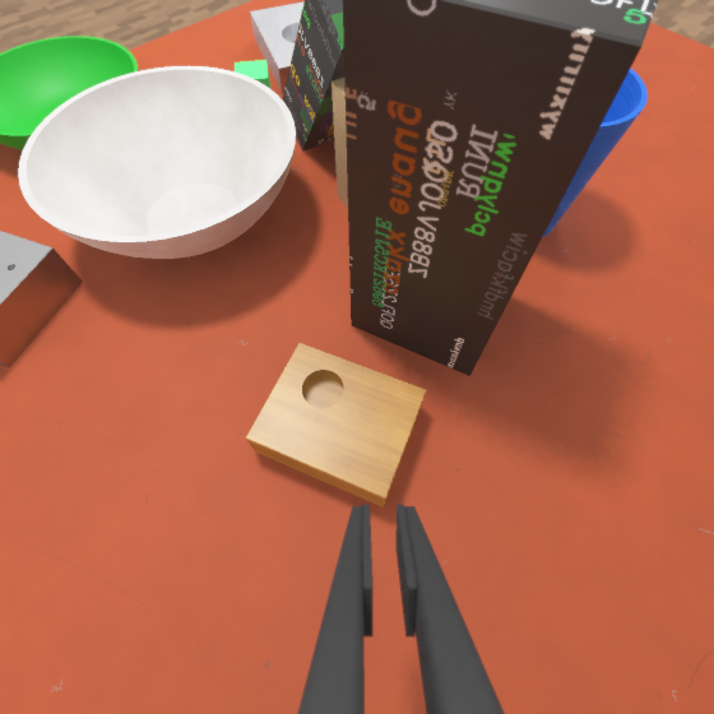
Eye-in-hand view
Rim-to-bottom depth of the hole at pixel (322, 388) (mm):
10 mm
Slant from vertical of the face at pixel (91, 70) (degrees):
44 degrees
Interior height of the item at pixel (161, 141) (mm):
62 mm
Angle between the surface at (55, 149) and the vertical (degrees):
24 degrees
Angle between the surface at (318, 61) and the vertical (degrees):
0 degrees
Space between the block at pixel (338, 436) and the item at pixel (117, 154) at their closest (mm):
78 mm
